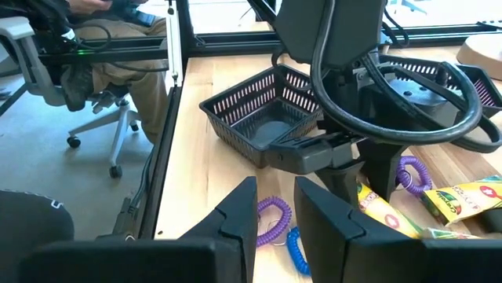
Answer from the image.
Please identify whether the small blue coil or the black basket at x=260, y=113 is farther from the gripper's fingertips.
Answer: the black basket
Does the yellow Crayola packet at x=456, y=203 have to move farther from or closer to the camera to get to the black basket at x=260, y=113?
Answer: farther
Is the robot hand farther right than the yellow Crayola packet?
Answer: no
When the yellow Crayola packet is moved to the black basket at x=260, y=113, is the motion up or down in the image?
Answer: up
